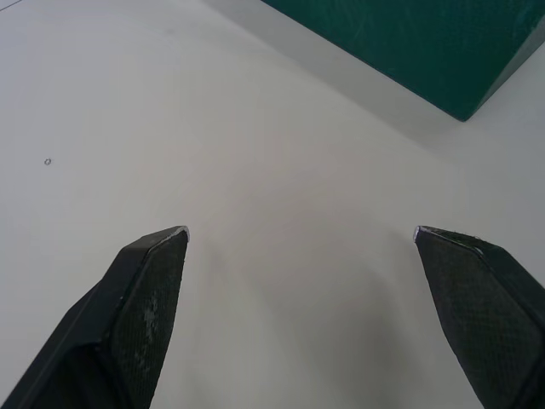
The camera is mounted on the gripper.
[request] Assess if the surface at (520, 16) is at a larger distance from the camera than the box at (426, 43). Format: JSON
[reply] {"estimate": false}
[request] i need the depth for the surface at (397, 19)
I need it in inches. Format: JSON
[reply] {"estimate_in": 5.5}
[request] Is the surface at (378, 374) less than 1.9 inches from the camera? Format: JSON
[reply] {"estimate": false}
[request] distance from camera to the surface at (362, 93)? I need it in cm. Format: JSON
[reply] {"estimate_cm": 16.2}
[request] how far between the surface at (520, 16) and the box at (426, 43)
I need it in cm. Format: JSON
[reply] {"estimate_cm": 3.5}
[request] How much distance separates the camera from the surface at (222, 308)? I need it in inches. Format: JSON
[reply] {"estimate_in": 4.4}
